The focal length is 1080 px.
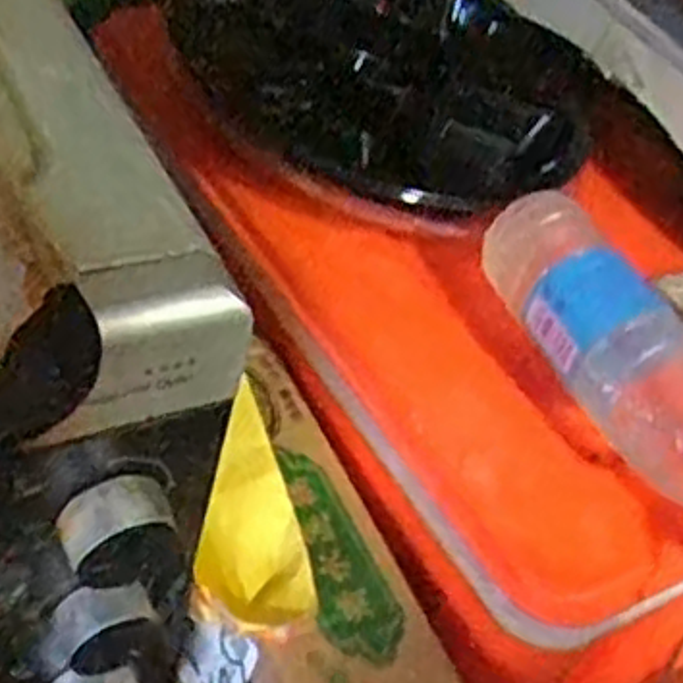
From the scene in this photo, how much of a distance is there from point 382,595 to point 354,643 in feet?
0.095

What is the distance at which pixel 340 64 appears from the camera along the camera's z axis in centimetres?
72.6

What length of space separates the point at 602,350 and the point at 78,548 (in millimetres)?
275

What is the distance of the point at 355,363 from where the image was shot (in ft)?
1.723

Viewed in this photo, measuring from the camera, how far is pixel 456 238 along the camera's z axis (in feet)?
1.925

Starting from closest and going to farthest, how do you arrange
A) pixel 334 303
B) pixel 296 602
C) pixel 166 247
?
pixel 166 247, pixel 296 602, pixel 334 303

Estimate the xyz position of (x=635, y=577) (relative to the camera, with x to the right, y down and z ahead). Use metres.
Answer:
(0.128, 0.103, 0.475)

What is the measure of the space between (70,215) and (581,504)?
26.9 cm

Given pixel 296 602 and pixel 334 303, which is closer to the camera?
pixel 296 602

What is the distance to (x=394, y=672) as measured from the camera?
17.96 inches

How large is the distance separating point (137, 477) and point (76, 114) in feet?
0.418

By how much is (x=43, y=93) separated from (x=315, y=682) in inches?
10.00

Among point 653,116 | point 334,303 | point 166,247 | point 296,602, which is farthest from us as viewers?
point 653,116

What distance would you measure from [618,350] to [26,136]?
292 millimetres

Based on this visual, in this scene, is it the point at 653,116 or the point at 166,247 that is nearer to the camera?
the point at 166,247

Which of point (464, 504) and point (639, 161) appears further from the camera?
point (639, 161)

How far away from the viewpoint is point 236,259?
1.919 feet

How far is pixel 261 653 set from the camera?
462 mm

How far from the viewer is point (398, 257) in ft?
1.904

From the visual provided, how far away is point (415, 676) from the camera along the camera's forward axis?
1.501ft

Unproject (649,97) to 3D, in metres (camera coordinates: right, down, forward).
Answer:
(0.188, -0.149, 0.677)

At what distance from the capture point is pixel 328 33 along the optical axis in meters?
0.722

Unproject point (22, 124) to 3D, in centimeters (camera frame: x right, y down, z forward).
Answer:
(-10.9, -7.4, 36.5)
